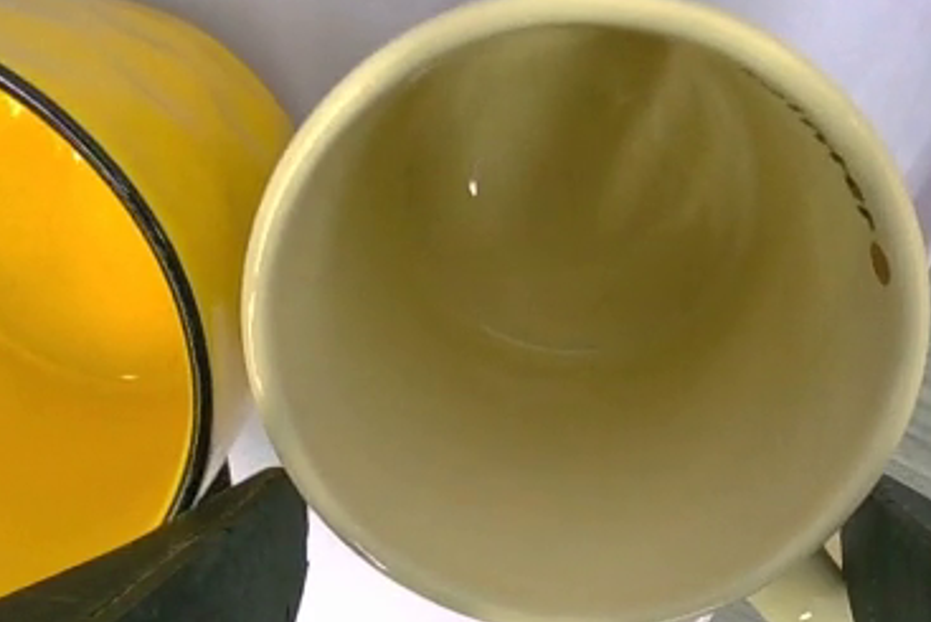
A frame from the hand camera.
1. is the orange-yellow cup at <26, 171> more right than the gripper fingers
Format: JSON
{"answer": false}
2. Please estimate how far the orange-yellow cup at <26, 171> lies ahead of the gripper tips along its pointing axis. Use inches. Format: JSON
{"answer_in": 2.6}
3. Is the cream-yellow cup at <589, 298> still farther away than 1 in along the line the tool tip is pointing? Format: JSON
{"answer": true}
